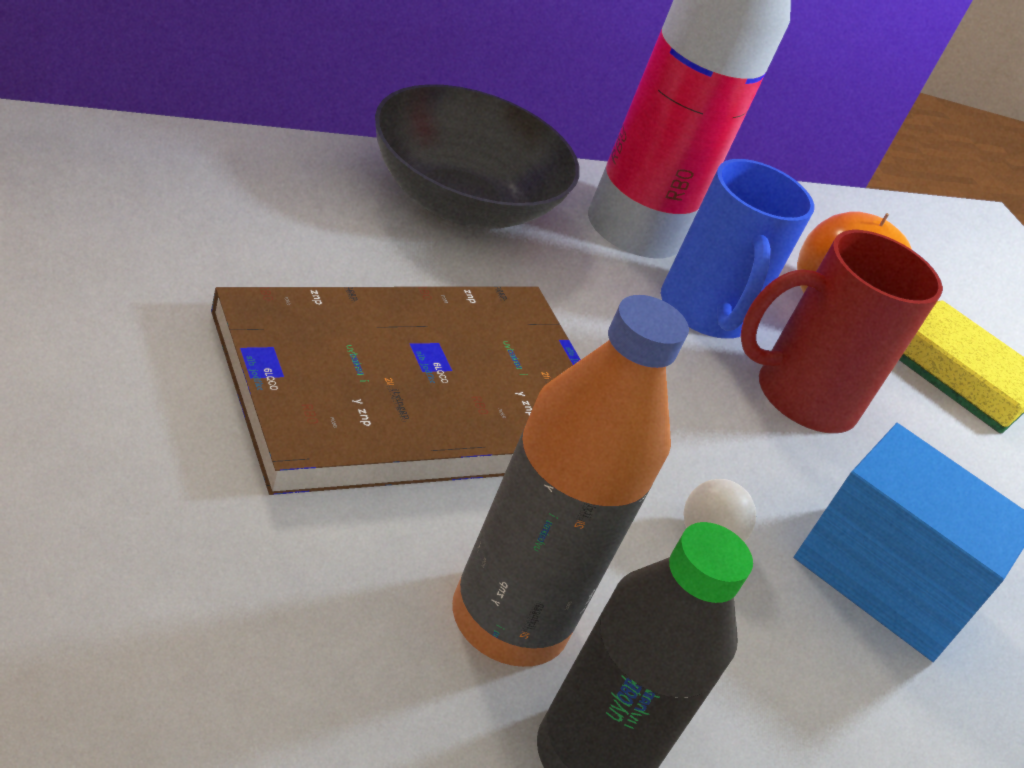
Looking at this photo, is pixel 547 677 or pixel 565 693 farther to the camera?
pixel 547 677

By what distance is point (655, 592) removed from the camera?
49.8 centimetres

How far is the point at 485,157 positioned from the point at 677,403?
25.6cm

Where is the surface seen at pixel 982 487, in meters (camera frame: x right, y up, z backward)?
(0.262, -0.058, -0.699)

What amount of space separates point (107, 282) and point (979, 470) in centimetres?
57.0

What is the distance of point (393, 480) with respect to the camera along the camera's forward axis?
0.668 metres

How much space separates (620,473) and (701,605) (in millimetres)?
64

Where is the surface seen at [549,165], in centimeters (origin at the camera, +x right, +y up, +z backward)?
(2.7, 15.8, -91.1)

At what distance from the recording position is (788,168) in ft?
4.308

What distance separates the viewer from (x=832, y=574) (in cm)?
70.7

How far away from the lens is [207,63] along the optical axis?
41.02 inches

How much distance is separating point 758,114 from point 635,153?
1.393 ft

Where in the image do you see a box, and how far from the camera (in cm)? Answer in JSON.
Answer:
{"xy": [915, 541], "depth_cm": 66.7}

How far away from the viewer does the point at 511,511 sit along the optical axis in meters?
0.556

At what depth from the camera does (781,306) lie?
919 millimetres

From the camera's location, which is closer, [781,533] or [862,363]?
[781,533]

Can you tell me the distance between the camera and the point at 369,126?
44.48 inches

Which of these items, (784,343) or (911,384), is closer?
(784,343)

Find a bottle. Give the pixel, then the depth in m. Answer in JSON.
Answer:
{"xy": [650, 657], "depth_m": 0.497}
